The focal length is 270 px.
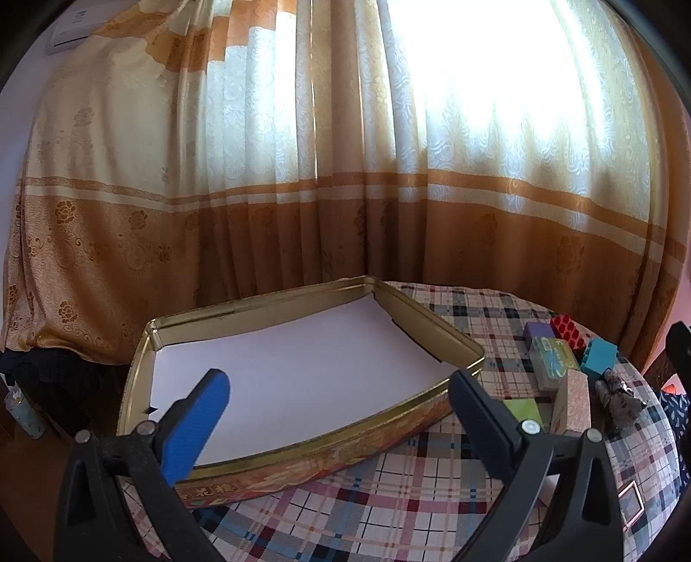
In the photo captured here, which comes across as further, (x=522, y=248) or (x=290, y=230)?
(x=290, y=230)

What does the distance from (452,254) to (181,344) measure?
533 mm

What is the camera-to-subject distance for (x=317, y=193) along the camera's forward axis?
0.68 meters

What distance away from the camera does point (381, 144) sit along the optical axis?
0.54m

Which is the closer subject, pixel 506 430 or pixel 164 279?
pixel 506 430

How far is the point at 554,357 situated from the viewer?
8.04 inches

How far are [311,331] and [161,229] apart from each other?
94.9 cm

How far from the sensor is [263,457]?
11.7 cm

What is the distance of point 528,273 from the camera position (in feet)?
1.49

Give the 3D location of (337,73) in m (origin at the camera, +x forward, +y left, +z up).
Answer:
(0.469, 0.002, 0.537)

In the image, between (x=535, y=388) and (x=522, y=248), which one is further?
(x=522, y=248)

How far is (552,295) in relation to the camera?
0.41m

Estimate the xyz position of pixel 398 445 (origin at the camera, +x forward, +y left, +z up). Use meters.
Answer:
(0.177, -0.047, -0.115)

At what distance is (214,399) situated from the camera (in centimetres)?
8.9

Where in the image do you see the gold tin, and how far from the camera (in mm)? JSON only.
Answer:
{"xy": [432, 322], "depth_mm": 256}

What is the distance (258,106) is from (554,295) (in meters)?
0.99

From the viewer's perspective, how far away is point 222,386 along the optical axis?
0.10m

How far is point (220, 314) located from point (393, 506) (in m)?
0.25
